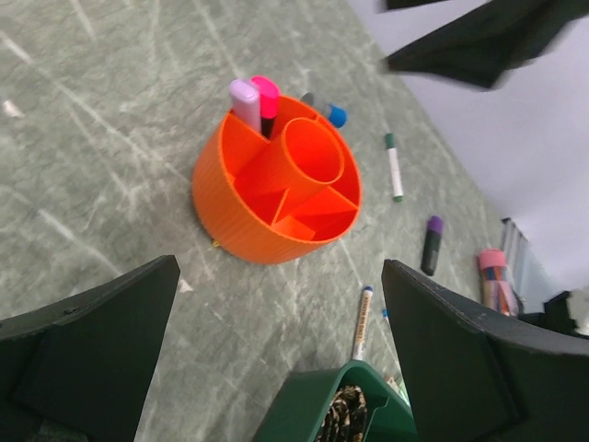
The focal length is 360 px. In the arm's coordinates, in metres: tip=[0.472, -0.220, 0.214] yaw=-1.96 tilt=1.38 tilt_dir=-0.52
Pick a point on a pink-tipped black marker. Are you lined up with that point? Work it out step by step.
Pink-tipped black marker: pixel (269, 89)
Spot straight below the gripper: (151, 328)
Offset right in the picture ≈ 0.028 m
Offset up in the picture ≈ 0.176 m
Picture right, in the arm's axes = (cos(yaw), sin(yaw)) = (cos(-1.96), sin(-1.96)) = (-0.379, -0.925)
Picture up, in the arm's axes = (-sin(yaw), cos(yaw)) = (0.925, -0.379)
Move = offset right · picture right + offset up · picture up = 0.028 · (-0.379, -0.925) + 0.176 · (0.925, -0.379) = (0.152, -0.093) m
Target = tip + move = (0.472, -0.220) + (0.152, -0.093) = (0.624, -0.313) m
Length of the move = √(0.152² + (-0.093)²) = 0.178 m
Lined up (within 0.02 m)? 0.178 ≥ 0.02, so no
